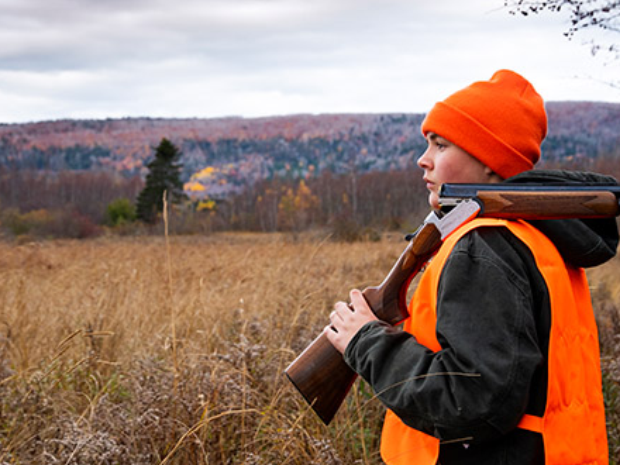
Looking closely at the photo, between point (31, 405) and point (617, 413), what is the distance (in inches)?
130

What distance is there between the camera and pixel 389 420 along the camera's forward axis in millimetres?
2015

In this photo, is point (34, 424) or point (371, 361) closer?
point (371, 361)

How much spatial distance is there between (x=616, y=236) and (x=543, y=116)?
1.33 ft

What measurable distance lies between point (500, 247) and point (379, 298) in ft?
1.45

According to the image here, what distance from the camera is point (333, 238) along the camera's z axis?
21.8 meters

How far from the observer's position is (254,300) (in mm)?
6859

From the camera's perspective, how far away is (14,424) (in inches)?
143

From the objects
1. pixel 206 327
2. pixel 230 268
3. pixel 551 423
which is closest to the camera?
pixel 551 423

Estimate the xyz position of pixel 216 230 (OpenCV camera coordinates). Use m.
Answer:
(-6.14, -0.14, 48.48)

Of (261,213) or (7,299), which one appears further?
(261,213)

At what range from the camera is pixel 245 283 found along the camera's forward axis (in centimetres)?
803

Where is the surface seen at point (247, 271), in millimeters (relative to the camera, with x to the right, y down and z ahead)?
(-790, 490, 9314)

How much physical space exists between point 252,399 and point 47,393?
128 centimetres

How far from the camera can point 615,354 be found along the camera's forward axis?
5.24 metres

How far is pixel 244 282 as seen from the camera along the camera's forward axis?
26.5ft

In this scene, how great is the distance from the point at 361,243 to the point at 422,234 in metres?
16.6

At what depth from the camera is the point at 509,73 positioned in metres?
2.10

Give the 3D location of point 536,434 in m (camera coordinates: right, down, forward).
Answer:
(0.54, 0.48, 1.71)

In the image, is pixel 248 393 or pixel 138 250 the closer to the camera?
pixel 248 393

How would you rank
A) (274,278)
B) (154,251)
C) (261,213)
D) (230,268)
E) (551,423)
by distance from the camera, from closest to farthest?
(551,423) → (274,278) → (230,268) → (154,251) → (261,213)

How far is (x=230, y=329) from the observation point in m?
6.00

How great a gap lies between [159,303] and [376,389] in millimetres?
5334
